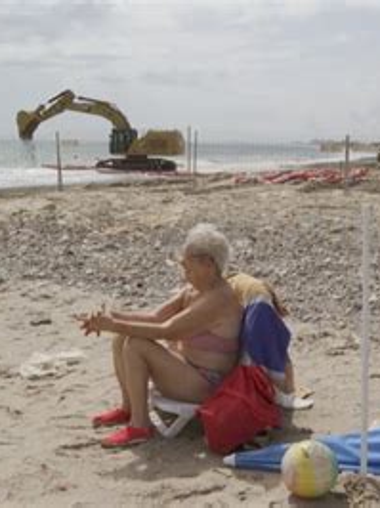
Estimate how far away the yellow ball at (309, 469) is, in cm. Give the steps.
Opposite edges: (309, 439), (309, 498)
True span ≈ 22.2 cm
Apparent span = 498 − 439 = 59 px
Focal length ≈ 880 px
Distance from the camera = focal length × true span ÷ apparent span = 880 × 22.2 ÷ 59 = 331.1 cm
